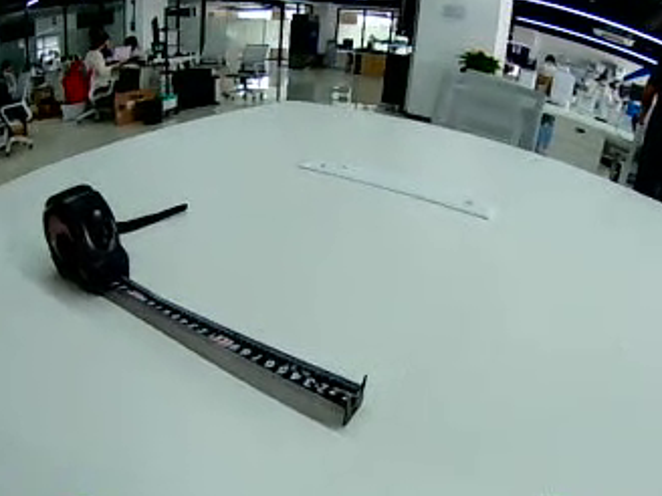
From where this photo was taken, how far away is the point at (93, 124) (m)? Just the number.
4.047
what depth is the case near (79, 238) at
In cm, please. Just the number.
31.1
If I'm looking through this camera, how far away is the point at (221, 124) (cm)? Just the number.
94.7
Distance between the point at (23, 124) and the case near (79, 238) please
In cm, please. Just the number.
432.1
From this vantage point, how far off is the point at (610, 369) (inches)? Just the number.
11.7
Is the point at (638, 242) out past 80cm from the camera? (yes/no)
No.
